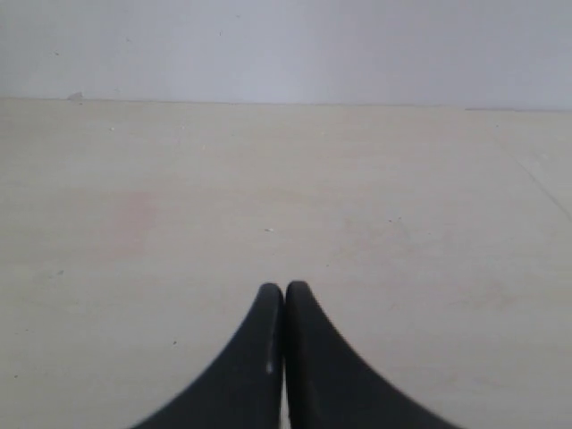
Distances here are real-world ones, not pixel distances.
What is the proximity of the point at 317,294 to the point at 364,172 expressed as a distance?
210mm

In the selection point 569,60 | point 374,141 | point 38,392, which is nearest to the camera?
point 38,392

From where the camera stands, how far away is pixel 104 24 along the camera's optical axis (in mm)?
599

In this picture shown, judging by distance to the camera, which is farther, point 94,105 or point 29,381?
point 94,105

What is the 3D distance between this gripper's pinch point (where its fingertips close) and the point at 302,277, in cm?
26.8

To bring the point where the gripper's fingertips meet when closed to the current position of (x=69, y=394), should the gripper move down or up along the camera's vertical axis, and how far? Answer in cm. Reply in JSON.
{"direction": "down", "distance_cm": 9.7}

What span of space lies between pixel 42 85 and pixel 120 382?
1.679ft

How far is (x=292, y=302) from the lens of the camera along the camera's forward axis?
103 mm

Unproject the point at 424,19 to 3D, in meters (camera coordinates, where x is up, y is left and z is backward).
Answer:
(0.244, -0.192, -0.611)

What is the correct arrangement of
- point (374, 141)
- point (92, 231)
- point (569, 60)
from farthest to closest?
point (569, 60) → point (374, 141) → point (92, 231)

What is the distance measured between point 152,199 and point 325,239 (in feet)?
0.616

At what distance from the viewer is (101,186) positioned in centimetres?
48.1

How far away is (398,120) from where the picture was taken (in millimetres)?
663

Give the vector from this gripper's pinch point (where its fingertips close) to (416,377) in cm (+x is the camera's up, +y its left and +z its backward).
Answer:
(-9.6, -9.4, -19.3)

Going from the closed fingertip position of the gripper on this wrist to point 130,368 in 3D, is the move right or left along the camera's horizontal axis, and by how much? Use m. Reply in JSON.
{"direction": "left", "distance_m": 0.106}

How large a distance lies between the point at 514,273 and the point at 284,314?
0.375m

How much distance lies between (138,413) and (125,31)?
1.648ft

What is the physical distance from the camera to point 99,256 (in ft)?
1.288

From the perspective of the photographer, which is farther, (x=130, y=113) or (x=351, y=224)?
(x=130, y=113)

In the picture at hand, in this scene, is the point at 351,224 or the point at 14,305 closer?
the point at 14,305

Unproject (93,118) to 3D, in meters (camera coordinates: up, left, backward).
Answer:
(0.108, 0.266, -0.616)

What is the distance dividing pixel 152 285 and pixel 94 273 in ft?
0.171

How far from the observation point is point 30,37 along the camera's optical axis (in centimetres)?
60.5

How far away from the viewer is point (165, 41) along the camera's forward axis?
61.6 cm

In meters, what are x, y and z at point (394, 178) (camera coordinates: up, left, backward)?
(0.021, -0.132, -0.528)

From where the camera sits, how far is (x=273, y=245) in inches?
16.42

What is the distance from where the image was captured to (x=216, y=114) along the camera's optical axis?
25.48 inches
